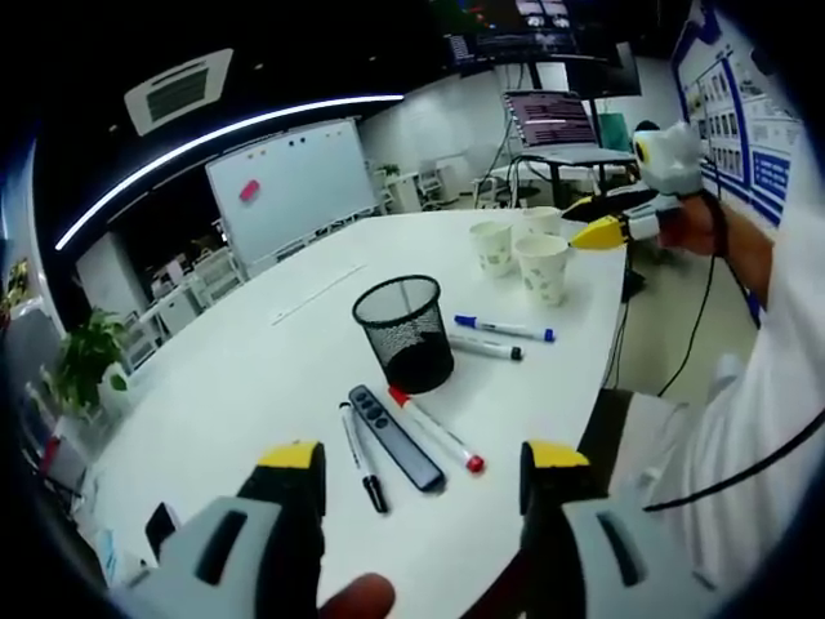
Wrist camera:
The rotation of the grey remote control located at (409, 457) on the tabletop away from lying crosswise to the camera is 55°.
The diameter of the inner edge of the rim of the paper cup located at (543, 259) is 66 mm.
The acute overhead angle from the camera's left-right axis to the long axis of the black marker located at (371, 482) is 66°.
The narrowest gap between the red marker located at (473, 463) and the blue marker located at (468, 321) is 125 mm.
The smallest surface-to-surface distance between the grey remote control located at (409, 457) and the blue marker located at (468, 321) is 146 mm.
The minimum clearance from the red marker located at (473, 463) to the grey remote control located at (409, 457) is 14 mm.
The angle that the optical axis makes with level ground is 30°.
